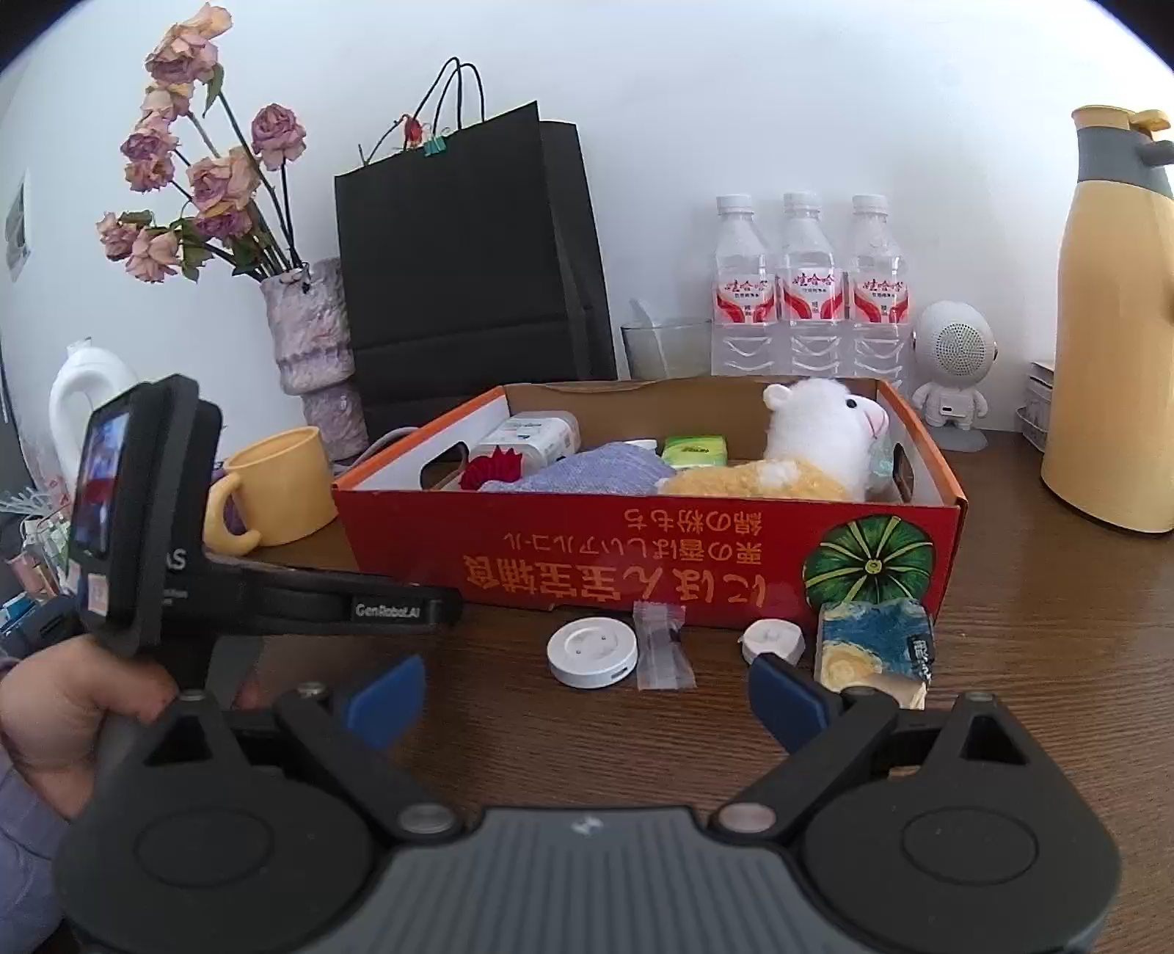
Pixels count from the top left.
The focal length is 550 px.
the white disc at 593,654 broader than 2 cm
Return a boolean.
True

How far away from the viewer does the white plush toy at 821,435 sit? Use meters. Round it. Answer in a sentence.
The estimated depth of the white plush toy at 821,435 from the camera is 0.25 m.

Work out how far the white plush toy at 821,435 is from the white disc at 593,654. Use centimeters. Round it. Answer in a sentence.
The 3D distance between the white plush toy at 821,435 and the white disc at 593,654 comes to 15 cm.

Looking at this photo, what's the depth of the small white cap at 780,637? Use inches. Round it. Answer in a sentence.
The depth of the small white cap at 780,637 is 9 in.

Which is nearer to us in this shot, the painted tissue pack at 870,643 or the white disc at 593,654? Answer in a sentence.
Looking at the painted tissue pack at 870,643 and the white disc at 593,654, the camera sits closer to the painted tissue pack.

